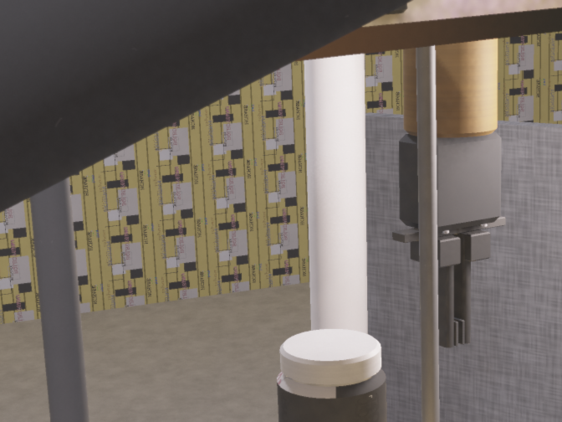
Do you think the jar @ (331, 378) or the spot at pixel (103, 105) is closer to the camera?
The spot at pixel (103, 105).
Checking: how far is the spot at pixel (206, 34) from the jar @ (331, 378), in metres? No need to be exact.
Roughly 0.44m.
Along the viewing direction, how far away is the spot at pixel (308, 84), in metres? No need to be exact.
Roughly 1.09m.
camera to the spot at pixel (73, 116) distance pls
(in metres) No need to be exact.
Roughly 0.23m.
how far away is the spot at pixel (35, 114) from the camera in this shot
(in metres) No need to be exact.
Roughly 0.23m.
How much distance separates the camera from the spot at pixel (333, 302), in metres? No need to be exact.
Roughly 1.13m.
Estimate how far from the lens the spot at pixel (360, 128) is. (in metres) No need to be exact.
Roughly 1.09m.
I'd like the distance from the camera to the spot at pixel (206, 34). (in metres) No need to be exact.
Roughly 0.22m.
